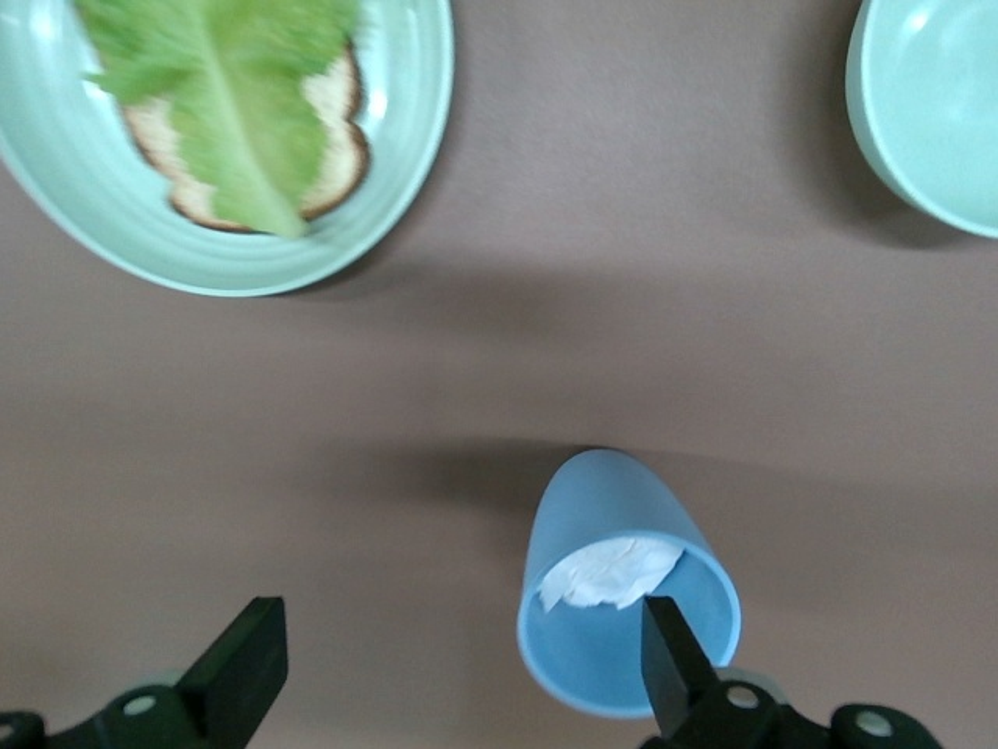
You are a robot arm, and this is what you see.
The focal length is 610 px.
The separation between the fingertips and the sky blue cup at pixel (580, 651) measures 4.5 inches.
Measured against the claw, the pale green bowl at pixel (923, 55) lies right.
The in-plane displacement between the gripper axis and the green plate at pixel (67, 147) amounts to 7.1 inches left and 6.1 inches up.
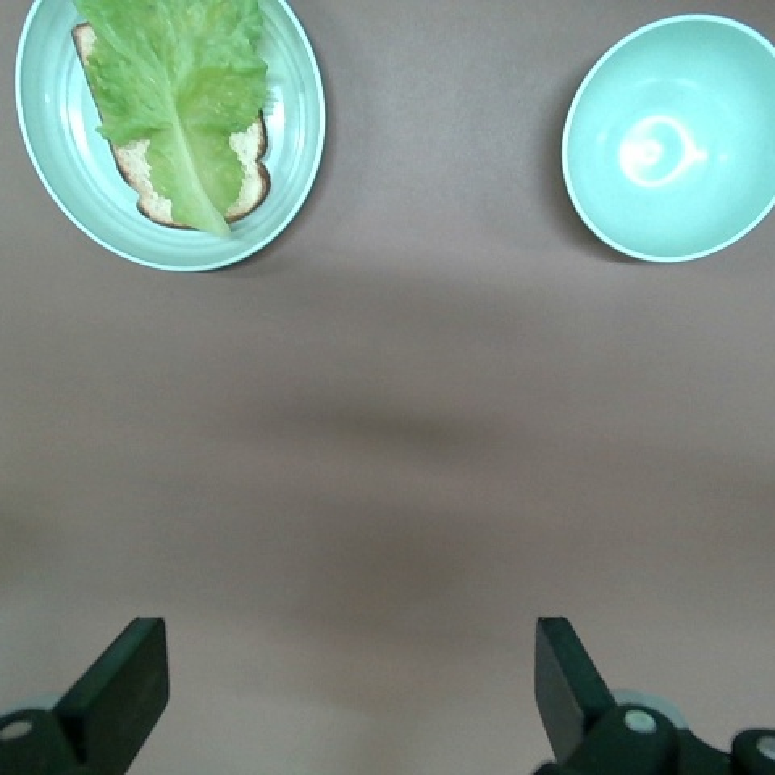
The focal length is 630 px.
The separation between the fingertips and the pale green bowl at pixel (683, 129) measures 14.8 inches.
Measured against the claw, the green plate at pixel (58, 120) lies left.
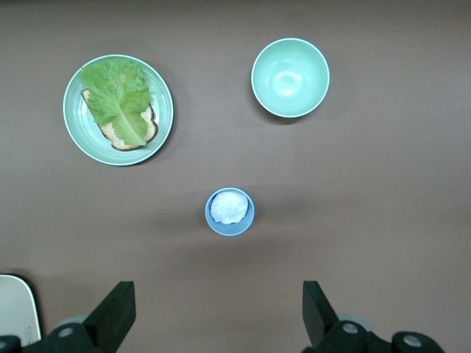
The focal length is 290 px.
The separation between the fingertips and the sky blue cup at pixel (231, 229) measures 13.3 inches.
